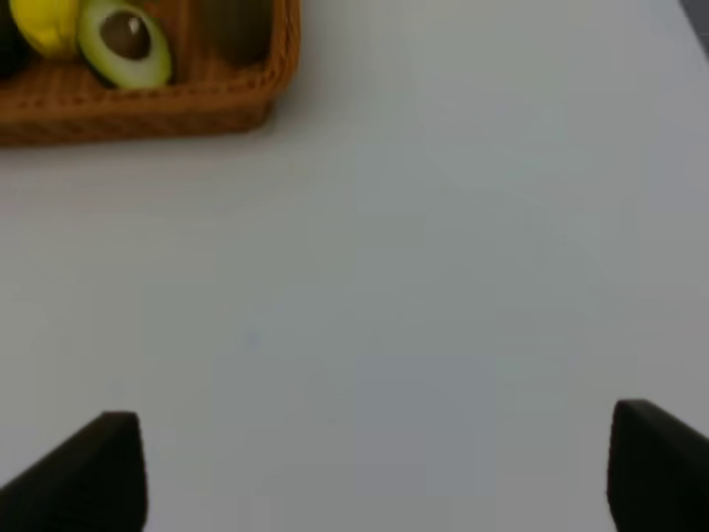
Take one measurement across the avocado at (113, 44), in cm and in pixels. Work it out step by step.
True size: about 6.2 cm
Edge pixels: (79, 44), (168, 44)
Apparent size = 168 - 79 = 89 px
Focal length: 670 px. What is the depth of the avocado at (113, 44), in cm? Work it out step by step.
Distance = focal length * true size / apparent size = 670 * 6.2 / 89 = 46.7 cm
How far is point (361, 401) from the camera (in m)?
0.400
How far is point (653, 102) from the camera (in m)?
0.500
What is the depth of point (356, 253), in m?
0.451
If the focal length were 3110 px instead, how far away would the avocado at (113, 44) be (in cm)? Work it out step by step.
Distance = focal length * true size / apparent size = 3110 * 6.2 / 89 = 216.7 cm
